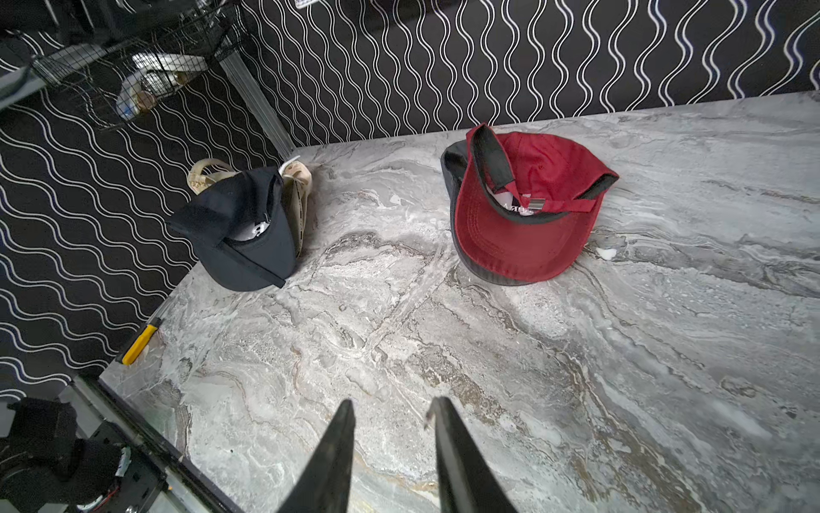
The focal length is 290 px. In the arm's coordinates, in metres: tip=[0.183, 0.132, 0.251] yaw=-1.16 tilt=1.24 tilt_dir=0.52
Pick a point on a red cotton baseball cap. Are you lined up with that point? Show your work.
Red cotton baseball cap: pixel (523, 231)
Spot straight below the gripper: (484, 498)
Gap right in the picture: about 0.112 m
Gap up in the picture: about 0.267 m
Picture right, in the arm's axes = (cos(yaw), sin(yaw)) = (cos(-1.16), sin(-1.16)) = (0.399, -0.917)
Picture up, in the arm's axes = (-sin(yaw), cos(yaw)) = (0.917, 0.399)
Move = gap right * picture right + gap up * picture up = 0.112 * (0.399, -0.917) + 0.267 * (0.917, 0.399) = (0.290, 0.004) m
New position = tip + move = (0.183, 0.132) + (0.290, 0.004) = (0.473, 0.136) m
Distance to move = sqrt(0.290^2 + 0.004^2) = 0.290 m
Lined up (within 0.02 m)? 0.290 >= 0.02, so no
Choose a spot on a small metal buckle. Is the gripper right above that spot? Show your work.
Small metal buckle: pixel (534, 205)
Spot straight below the gripper: (484, 498)
Gap right in the picture: about 0.136 m
Gap up in the picture: about 0.300 m
Picture right, in the arm's axes = (cos(yaw), sin(yaw)) = (cos(-1.16), sin(-1.16)) = (0.399, -0.917)
Picture up, in the arm's axes = (-sin(yaw), cos(yaw)) = (0.917, 0.399)
Move = gap right * picture right + gap up * picture up = 0.136 * (0.399, -0.917) + 0.300 * (0.917, 0.399) = (0.329, -0.005) m
New position = tip + move = (0.183, 0.132) + (0.329, -0.005) = (0.512, 0.127) m
Distance to move = sqrt(0.329^2 + (-0.005)^2) = 0.329 m
Lined up (within 0.02 m)? 0.329 >= 0.02, so no
